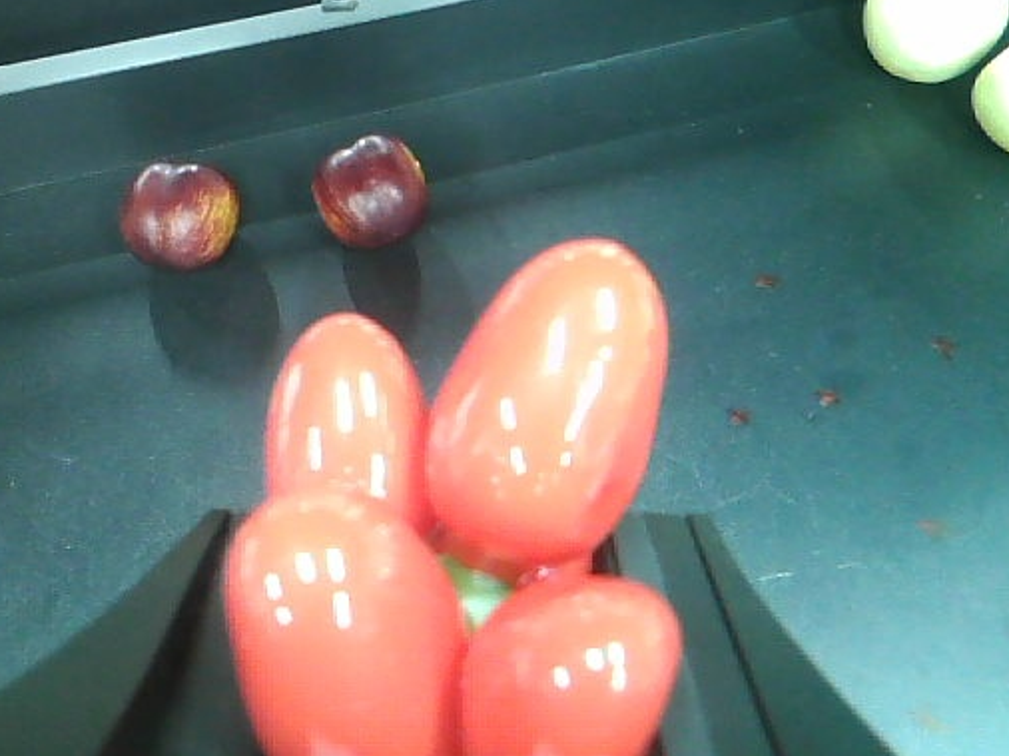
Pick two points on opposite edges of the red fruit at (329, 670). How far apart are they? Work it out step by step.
Real size: about 1.9 cm
Endpoints: (242, 687), (463, 645)
Size in pixels = sqrt((463 - 242)^2 + (687 - 645)^2) = 225 px
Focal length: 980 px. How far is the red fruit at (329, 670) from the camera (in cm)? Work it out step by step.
Distance from the camera = focal length * real size / size in pixels = 980 * 1.9 / 225 = 8.3 cm
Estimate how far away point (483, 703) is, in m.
0.081
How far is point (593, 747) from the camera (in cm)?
7.7
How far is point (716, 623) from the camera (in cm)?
9.2
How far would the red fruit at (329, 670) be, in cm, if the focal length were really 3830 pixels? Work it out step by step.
Distance from the camera = focal length * real size / size in pixels = 3830 * 1.9 / 225 = 32.3 cm
